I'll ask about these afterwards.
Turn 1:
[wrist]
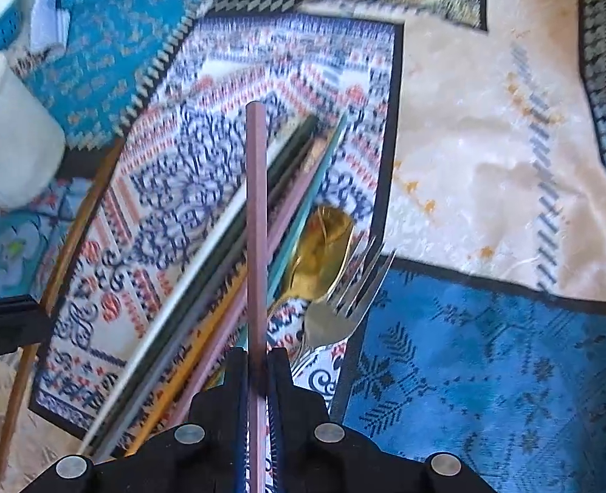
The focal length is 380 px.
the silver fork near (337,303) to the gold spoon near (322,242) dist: 3.1 centimetres
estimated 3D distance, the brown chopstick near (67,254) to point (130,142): 8.7 centimetres
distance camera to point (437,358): 17.0 centimetres
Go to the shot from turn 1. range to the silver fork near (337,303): 18.3 centimetres
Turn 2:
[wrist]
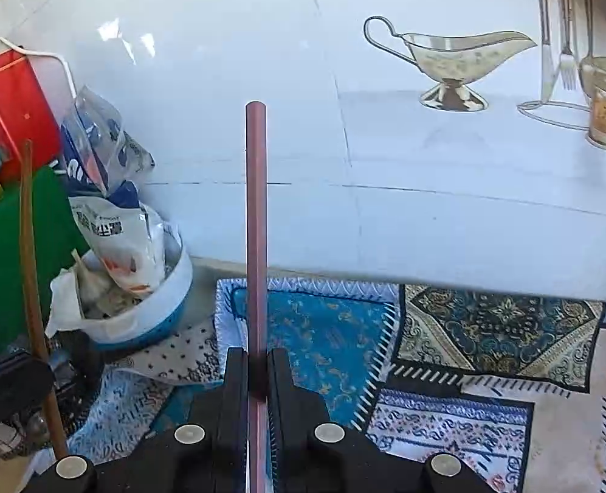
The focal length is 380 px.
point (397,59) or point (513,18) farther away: point (397,59)
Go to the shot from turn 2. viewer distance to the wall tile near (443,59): 25.3 centimetres
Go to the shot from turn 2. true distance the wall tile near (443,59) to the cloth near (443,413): 32.0 centimetres
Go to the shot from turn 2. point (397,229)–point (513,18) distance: 23.5 centimetres
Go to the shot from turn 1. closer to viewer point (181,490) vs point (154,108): point (181,490)
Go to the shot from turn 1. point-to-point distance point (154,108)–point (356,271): 18.0 centimetres
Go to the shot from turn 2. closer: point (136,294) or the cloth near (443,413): the cloth near (443,413)
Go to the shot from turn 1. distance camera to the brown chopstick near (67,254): 20.5 centimetres
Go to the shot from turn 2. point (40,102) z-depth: 42.4 centimetres
